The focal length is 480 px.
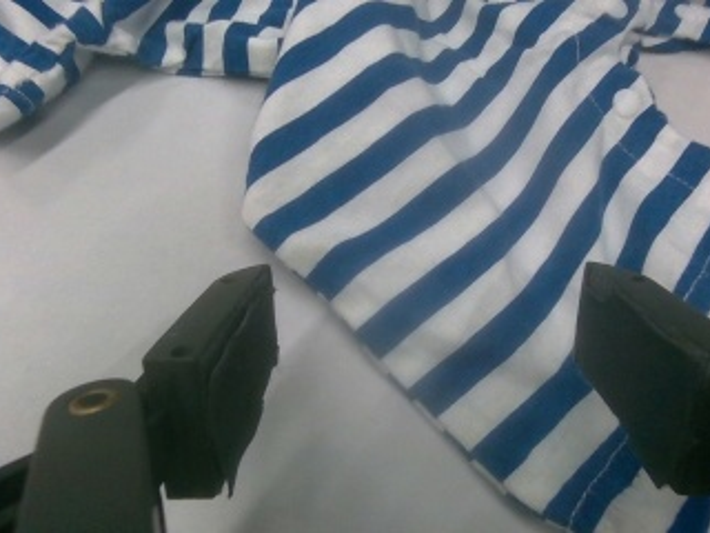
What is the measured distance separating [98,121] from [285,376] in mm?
106

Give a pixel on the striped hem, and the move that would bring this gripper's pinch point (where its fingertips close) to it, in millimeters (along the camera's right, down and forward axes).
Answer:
[529,443], offset (23, 33, -6)

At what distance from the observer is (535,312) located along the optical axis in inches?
4.82

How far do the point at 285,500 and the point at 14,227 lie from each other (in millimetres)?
105

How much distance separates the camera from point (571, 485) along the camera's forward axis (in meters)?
0.10

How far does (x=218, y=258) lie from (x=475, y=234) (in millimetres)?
71

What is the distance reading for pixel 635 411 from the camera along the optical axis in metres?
0.07

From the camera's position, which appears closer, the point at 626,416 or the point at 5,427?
the point at 626,416

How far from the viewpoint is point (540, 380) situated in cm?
11.3

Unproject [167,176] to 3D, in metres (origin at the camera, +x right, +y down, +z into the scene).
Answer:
(-0.056, -0.027, 0.145)

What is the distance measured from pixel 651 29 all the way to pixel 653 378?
0.17 metres

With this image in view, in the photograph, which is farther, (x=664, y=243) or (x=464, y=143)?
(x=464, y=143)

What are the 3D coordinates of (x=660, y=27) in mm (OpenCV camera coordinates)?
(120, -94, 182)

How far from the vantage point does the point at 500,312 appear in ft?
0.40

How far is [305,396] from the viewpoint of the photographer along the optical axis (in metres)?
0.11

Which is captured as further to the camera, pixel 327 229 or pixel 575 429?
pixel 327 229

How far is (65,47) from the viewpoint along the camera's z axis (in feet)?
0.50

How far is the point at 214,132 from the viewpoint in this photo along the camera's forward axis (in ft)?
0.51
